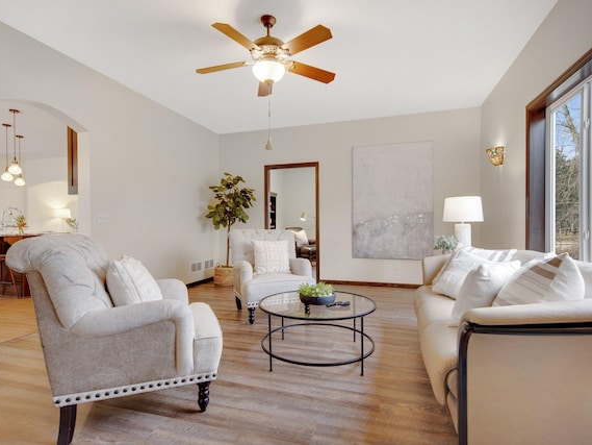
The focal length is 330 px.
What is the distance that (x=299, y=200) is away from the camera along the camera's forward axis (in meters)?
9.19

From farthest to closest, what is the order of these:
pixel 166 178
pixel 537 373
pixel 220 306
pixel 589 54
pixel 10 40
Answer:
pixel 166 178, pixel 220 306, pixel 10 40, pixel 589 54, pixel 537 373

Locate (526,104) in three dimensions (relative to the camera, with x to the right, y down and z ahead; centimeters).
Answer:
(217, -110, 309)

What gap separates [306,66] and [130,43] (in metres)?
1.68

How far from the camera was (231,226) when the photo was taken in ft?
20.0

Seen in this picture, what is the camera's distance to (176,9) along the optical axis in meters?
2.53

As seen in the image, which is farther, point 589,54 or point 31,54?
point 31,54

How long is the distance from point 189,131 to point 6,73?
2681 mm

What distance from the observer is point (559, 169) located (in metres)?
2.90

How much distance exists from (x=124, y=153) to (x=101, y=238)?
1082 mm

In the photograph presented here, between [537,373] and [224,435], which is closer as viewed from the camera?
[537,373]

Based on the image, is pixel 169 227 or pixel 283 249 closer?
pixel 283 249

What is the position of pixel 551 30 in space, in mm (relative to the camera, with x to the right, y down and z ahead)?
(2012, -1506, 2591)

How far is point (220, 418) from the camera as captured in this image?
5.67 feet

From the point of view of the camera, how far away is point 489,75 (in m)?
3.74

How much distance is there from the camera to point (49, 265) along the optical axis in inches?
58.4

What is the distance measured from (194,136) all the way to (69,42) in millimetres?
2499

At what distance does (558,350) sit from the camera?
1106 millimetres

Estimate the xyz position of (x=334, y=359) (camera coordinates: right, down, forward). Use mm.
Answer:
(285, 1018, 2439)

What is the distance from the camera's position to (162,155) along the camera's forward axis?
4.69 metres

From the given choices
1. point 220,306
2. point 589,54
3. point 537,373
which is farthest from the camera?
point 220,306

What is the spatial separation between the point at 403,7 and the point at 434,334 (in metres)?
2.40

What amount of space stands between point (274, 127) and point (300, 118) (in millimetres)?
659
